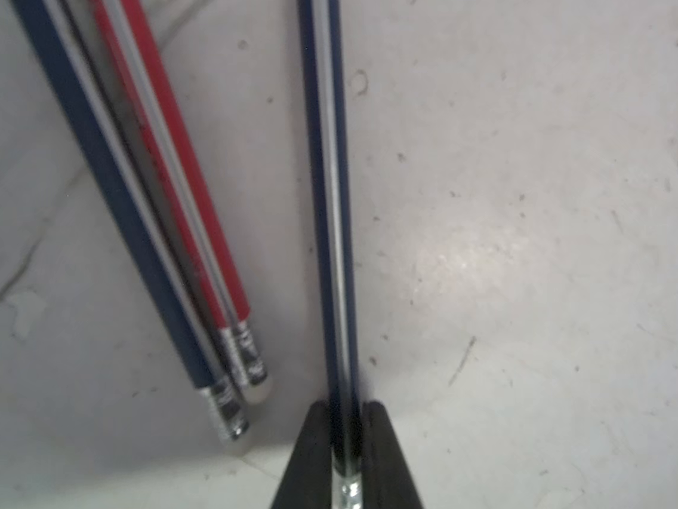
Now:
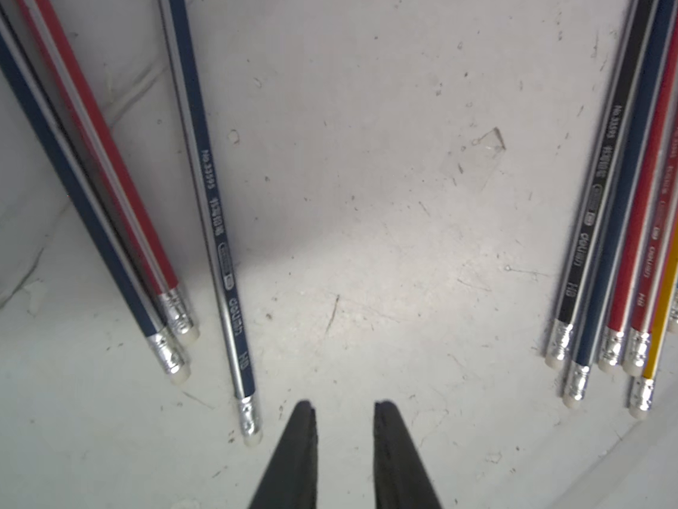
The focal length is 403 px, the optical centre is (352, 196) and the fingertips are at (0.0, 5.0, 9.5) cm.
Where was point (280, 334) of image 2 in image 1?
[385, 386]
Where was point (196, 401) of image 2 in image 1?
[256, 469]
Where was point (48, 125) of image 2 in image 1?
[54, 27]
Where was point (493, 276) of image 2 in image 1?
out of view
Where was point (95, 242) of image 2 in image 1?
[125, 239]
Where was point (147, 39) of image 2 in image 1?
out of view
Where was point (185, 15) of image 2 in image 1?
out of view
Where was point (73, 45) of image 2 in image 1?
out of view
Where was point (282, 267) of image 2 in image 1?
[403, 292]
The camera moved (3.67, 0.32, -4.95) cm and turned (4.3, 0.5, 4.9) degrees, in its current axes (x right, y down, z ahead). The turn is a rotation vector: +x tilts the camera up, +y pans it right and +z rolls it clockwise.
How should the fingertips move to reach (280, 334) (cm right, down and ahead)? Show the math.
Match in image 1: (385, 386)
Lens distortion: small
Without the rotation = (385, 386) rotated by (-4.3, -0.5, -4.9) degrees = (401, 421)
Disparity in x = 401 - 280 = 121 px
Pixels from centre = 401 - 352 = 49 px
Depth = (focal length · move right - pixels from centre · move ahead) / disparity = (403 · 3.67 - 49 · (-4.95)) / 121 = (1479.01 - (-242.55)) / 121 = 1721.56 / 121 = 14.2 cm
Right of the camera ≈ -2.6 cm
Down from the camera ≈ 4.5 cm
Offset = (right, down, depth) - fingertips = (-2.6, 4.5, 14.2) - (0.0, 5.0, 9.5) = (-2.6, -0.5, 4.7) cm
Between the fingers? no
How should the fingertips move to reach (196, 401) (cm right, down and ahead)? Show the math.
Match in image 1: (256, 469)
Lens distortion: small
Without the rotation = (256, 469) rotated by (-4.3, -0.5, -4.9) degrees = (273, 524)
Disparity in y = 524 - 401 = 123 px
Pixels from centre = 524 - 196 = 328 px
Depth = (focal length · move down - pixels from centre · move ahead) / disparity = (403 · 0.32 - 328 · (-4.95)) / 123 = (128.96 - (-1623.6)) / 123 = 1752.56 / 123 = 14.2 cm
Right of the camera ≈ -5.5 cm
Down from the camera ≈ 6.7 cm
Offset = (right, down, depth) - fingertips = (-5.5, 6.7, 14.2) - (0.0, 5.0, 9.5) = (-5.5, 1.7, 4.7) cm
Between the fingers? no
